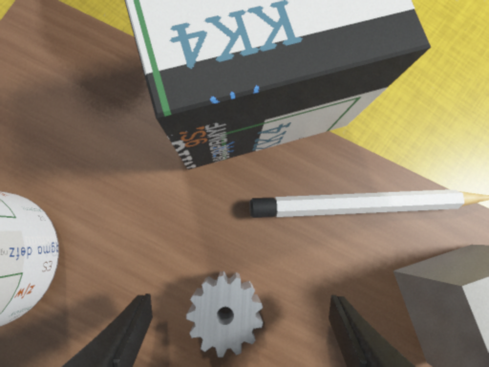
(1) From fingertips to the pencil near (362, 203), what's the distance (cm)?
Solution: 6.6 cm
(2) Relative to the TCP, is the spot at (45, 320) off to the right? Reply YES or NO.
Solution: NO
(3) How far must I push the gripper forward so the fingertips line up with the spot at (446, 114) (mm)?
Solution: 59 mm
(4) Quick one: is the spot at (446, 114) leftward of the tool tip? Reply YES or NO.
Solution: NO
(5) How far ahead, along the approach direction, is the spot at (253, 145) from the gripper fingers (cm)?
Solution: 3.4 cm
